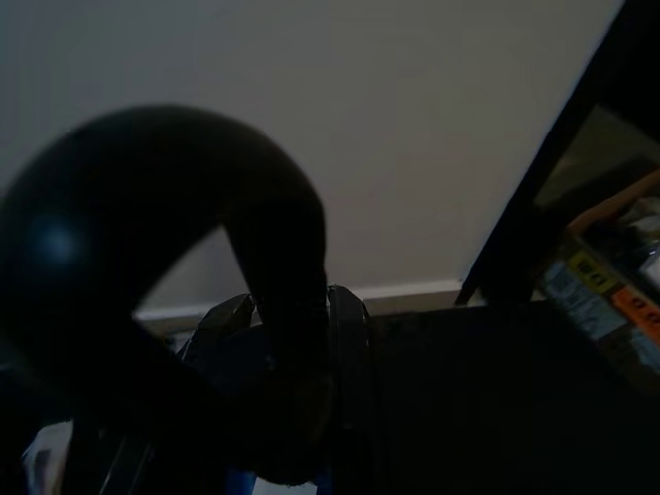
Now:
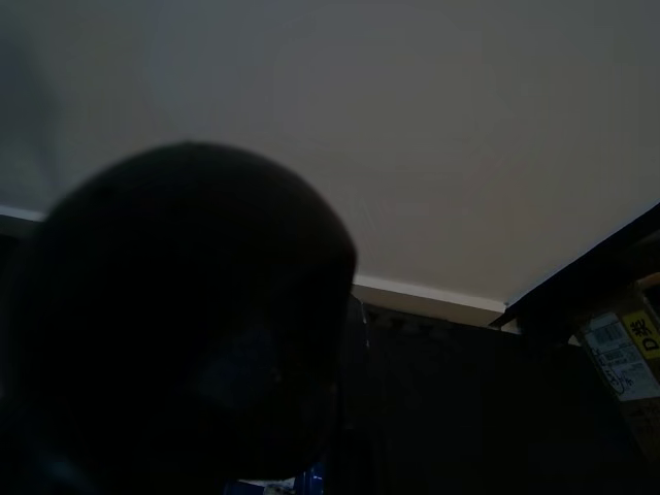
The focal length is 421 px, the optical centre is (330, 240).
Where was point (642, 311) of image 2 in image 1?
[582, 251]
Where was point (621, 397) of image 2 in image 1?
[593, 336]
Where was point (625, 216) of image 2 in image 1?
[524, 168]
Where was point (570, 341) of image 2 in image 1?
[533, 298]
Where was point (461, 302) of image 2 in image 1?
[419, 291]
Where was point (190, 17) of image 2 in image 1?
[58, 98]
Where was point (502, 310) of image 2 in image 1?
[459, 288]
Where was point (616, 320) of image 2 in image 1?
[564, 265]
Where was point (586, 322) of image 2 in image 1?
[541, 275]
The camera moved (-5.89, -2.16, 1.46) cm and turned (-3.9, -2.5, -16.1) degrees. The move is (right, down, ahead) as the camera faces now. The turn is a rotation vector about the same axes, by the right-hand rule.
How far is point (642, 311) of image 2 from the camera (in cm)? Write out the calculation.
Match in image 1: (582, 251)
Lens distortion: small
Without the rotation = (582, 251) rotated by (3.9, 2.5, 16.1) degrees = (597, 296)
Shift in x = 597 − 642 = -45 px
Pixels from centre = 597 − 330 = 267 px
Depth = (focal length × move right − pixels from centre × move ahead) ÷ shift = (421 × (-5.89) − 267 × 1.46) ÷ (-45) = (-2479.69 − 389.82) ÷ (-45) = -2869.51 ÷ (-45) = 63.8 cm
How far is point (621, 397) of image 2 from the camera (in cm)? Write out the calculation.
Match in image 1: (593, 336)
Lens distortion: small
Without the rotation = (593, 336) rotated by (3.9, 2.5, 16.1) degrees = (580, 381)
Shift in x = 580 − 621 = -41 px
Pixels from centre = 580 − 330 = 250 px
Depth = (focal length × move right − pixels from centre × move ahead) ÷ shift = (421 × (-5.89) − 250 × 1.46) ÷ (-41) = (-2479.69 − 365) ÷ (-41) = -2844.69 ÷ (-41) = 69.4 cm
